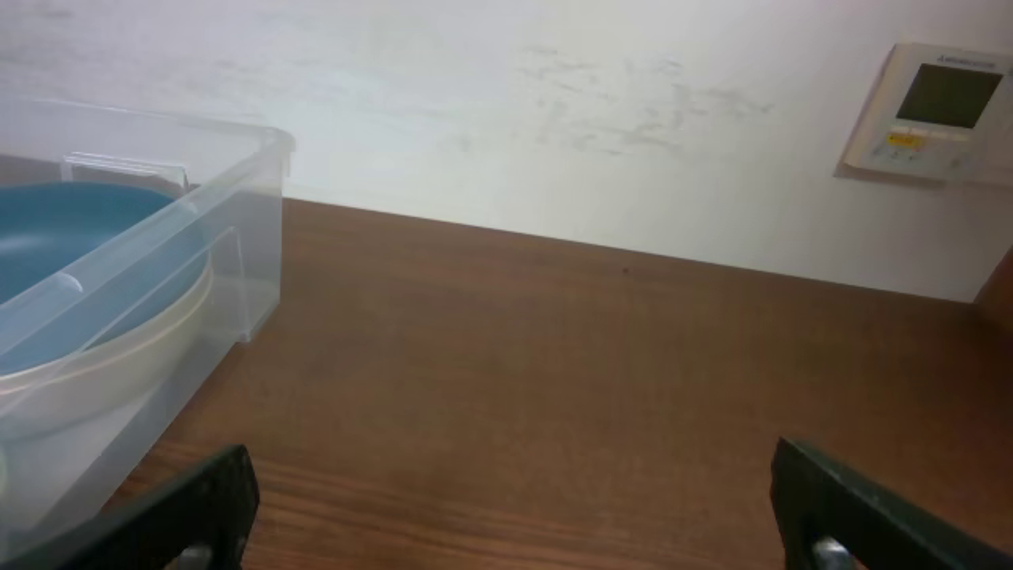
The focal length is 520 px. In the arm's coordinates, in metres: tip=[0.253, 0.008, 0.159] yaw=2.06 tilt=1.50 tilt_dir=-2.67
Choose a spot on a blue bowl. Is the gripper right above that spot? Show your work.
Blue bowl: pixel (65, 216)
Going straight down, the gripper lands: below the picture
Offset right in the picture ≈ -0.310 m
Offset up in the picture ≈ 0.283 m
Picture right, in the arm's axes = (cos(yaw), sin(yaw)) = (cos(2.06), sin(2.06)) = (-0.470, 0.883)
Picture up, in the arm's axes = (-sin(yaw), cos(yaw)) = (-0.883, -0.470)
Move = offset right × picture right + offset up × picture up = -0.310 × (-0.470, 0.883) + 0.283 × (-0.883, -0.470) = (-0.104, -0.407) m
Target = tip + move = (0.253, 0.008) + (-0.104, -0.407) = (0.149, -0.399) m
Length of the move = √((-0.104)² + (-0.407)²) = 0.420 m
Lined up (within 0.02 m)? 0.420 ≥ 0.02, so no
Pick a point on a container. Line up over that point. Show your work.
Container: pixel (92, 402)
Going straight down, the gripper lands: below the picture
Offset right in the picture ≈ -0.184 m
Offset up in the picture ≈ 0.122 m
Picture right, in the arm's axes = (cos(yaw), sin(yaw)) = (cos(2.06), sin(2.06)) = (-0.470, 0.883)
Picture up, in the arm's axes = (-sin(yaw), cos(yaw)) = (-0.883, -0.470)
Move = offset right × picture right + offset up × picture up = -0.184 × (-0.470, 0.883) + 0.122 × (-0.883, -0.470) = (-0.021, -0.220) m
Target = tip + move = (0.253, 0.008) + (-0.021, -0.220) = (0.232, -0.212) m
Length of the move = √((-0.021)² + (-0.220)²) = 0.221 m
Lined up already (within 0.02 m)? 0.221 ≥ 0.02, so no
